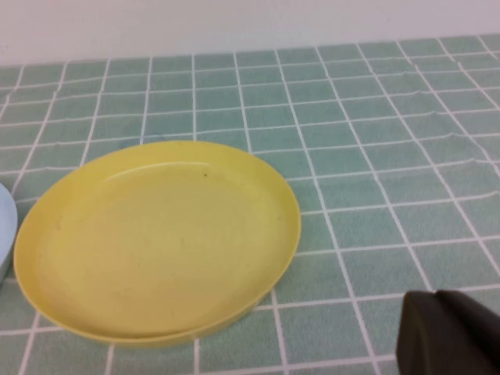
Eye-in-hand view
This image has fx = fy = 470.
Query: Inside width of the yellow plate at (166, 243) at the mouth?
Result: 0.185 meters
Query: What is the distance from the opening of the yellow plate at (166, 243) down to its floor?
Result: 0.016 meters
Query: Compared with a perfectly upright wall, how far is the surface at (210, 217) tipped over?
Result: 90°
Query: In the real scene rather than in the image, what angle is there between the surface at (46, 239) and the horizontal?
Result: 34°
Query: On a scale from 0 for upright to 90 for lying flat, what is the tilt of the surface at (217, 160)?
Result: 46°
